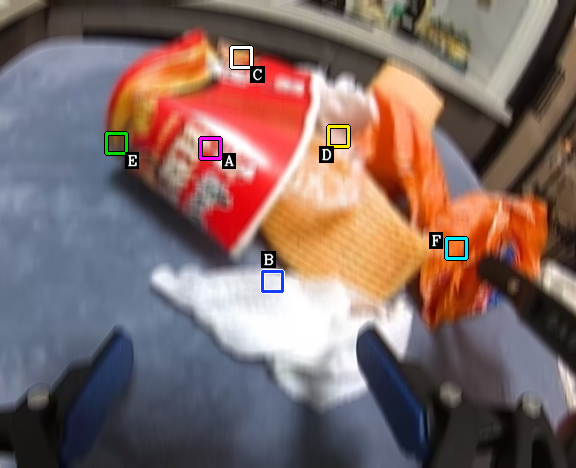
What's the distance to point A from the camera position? 13.9 cm or so.
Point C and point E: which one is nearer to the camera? Looks like point E.
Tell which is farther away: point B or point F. That would be point F.
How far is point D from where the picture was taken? 22.0 cm from the camera.
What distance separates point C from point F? My estimate is 19.7 cm.
